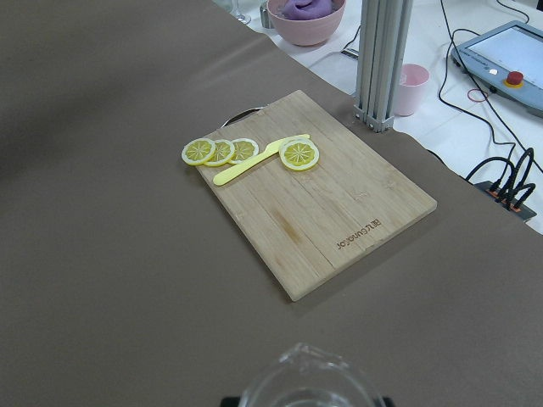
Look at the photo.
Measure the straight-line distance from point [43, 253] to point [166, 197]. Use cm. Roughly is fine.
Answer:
19 centimeters
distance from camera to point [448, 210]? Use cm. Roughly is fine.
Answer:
54 centimeters
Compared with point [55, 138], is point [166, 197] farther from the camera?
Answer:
no
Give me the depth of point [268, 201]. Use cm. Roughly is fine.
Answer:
56 centimeters
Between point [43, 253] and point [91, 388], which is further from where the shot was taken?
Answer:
point [43, 253]
